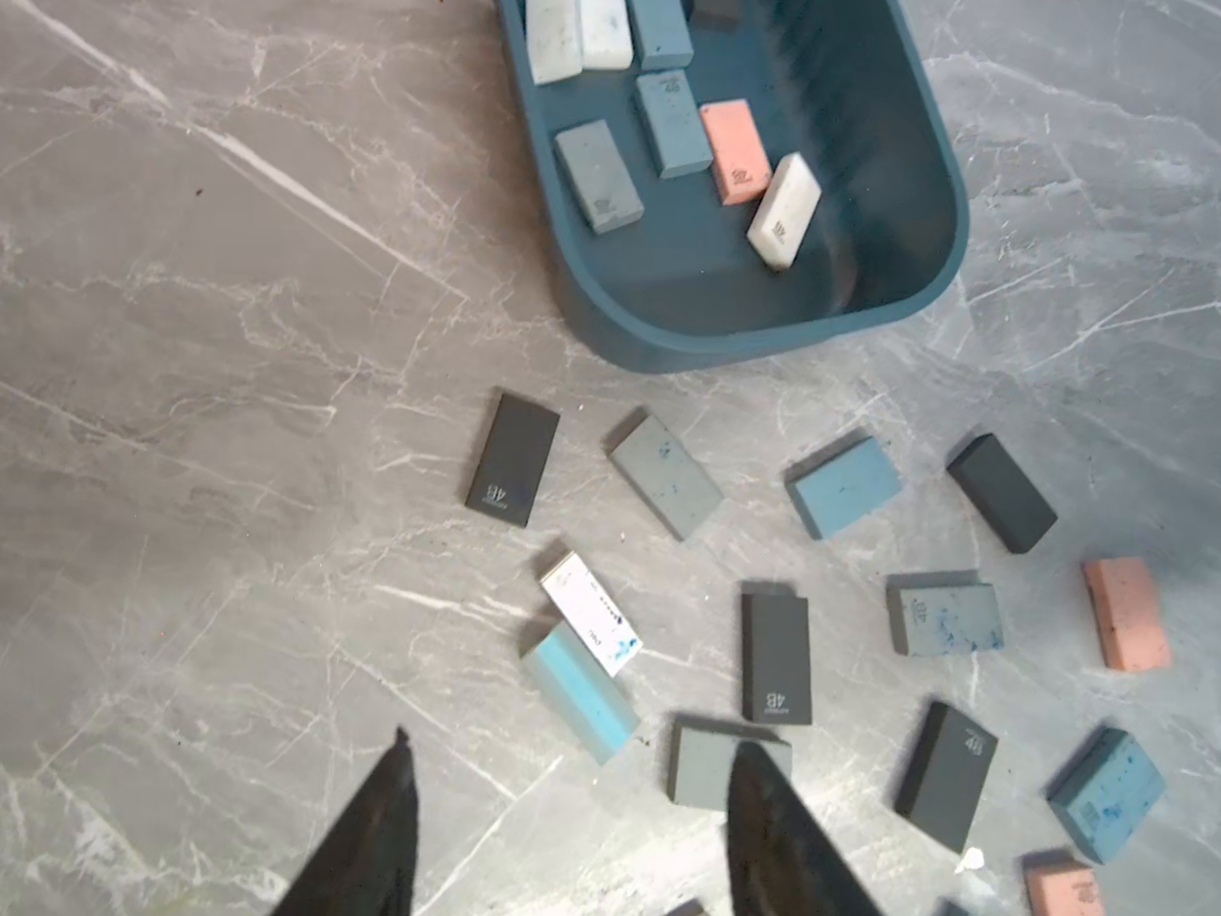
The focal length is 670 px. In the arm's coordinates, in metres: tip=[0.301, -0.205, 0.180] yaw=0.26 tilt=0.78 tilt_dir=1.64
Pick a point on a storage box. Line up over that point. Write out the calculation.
Storage box: at (679, 339)
Where the gripper would land: (496, 680)
Error right in the image ≈ 0.052 m
Error up in the image ≈ 0.103 m
Image right, in the arm's axes = (cos(yaw), sin(yaw)) = (cos(0.26), sin(0.26)) = (0.966, 0.257)
Image up, in the arm's axes = (-sin(yaw), cos(yaw)) = (-0.257, 0.966)
Move = error right * image right + error up * image up = 0.052 * (0.966, 0.257) + 0.103 * (-0.257, 0.966) = (0.024, 0.113) m
Goal = tip + move = (0.301, -0.205) + (0.024, 0.113) = (0.325, -0.092) m
Length of the move = sqrt(0.024^2 + 0.113^2) = 0.116 m
Lined up to begin with (within 0.02 m)? 0.116 >= 0.02, so no
